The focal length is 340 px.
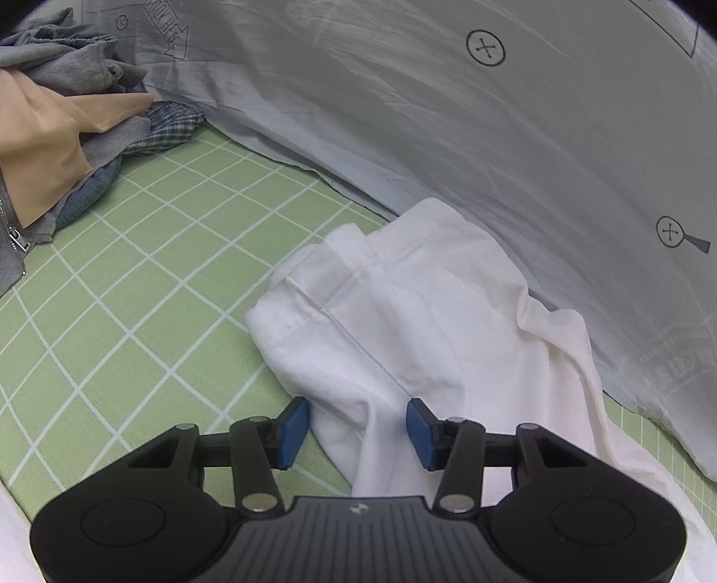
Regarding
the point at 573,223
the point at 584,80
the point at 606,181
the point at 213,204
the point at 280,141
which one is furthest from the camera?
the point at 280,141

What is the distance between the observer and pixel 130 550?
1.52 inches

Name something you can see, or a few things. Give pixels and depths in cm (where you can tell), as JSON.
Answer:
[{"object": "green grid mat", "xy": [156, 268], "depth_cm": 18.7}, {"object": "white garment", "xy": [403, 314]}]

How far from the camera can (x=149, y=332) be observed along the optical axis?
163 millimetres

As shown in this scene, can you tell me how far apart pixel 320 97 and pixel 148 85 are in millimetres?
288

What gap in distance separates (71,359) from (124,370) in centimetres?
4.0

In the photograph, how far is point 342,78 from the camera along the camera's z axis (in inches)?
8.59

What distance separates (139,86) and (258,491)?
0.47 meters

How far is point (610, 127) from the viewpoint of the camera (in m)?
0.14

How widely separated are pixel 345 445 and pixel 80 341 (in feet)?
0.54

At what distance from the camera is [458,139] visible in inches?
8.28

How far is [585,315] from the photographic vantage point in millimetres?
234

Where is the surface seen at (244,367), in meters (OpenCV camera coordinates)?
(-0.059, 0.021, 0.169)

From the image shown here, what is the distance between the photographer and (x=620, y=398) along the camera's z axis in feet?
0.74

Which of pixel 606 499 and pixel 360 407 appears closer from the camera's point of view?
pixel 606 499

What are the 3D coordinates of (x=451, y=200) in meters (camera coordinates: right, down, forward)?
(0.075, -0.102, 0.250)

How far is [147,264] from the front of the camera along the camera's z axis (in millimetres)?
187

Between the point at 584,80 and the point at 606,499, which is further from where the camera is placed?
the point at 584,80
